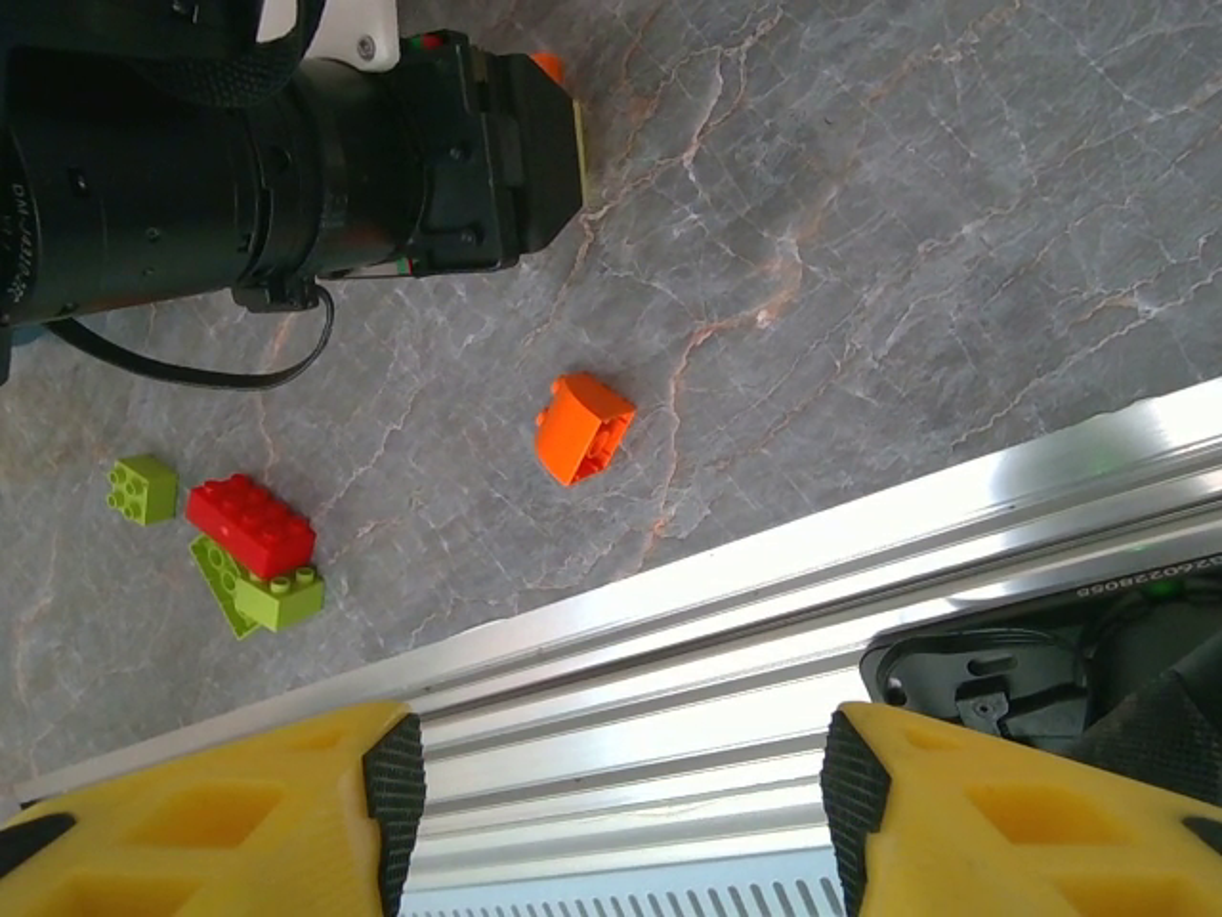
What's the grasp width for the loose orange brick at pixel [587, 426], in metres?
I'd say 0.036 metres.
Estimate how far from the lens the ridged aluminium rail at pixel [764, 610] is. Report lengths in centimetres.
I'd estimate 29.9 centimetres.
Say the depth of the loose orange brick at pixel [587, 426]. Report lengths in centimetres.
Roughly 28.2 centimetres.
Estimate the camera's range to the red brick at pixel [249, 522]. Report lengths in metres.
Around 0.386 metres.
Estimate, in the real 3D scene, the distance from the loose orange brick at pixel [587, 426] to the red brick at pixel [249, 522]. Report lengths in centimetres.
About 21.3 centimetres apart.
